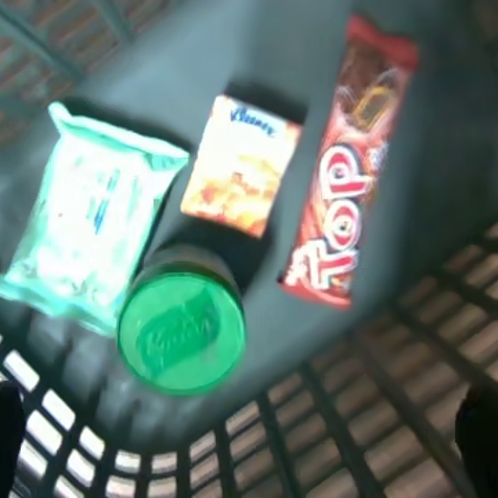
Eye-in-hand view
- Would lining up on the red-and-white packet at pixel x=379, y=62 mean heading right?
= yes
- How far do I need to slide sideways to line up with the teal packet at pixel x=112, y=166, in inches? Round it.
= 3 to the left
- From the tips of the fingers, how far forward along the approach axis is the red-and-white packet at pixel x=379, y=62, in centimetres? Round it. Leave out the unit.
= 23
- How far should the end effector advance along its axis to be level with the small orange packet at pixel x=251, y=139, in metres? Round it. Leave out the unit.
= 0.19
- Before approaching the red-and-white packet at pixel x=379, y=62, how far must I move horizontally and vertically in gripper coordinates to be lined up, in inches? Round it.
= 4 to the right, 2 up
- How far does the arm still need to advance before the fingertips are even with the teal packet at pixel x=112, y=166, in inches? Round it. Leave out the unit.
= 7
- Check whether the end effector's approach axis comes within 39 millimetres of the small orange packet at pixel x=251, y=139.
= yes
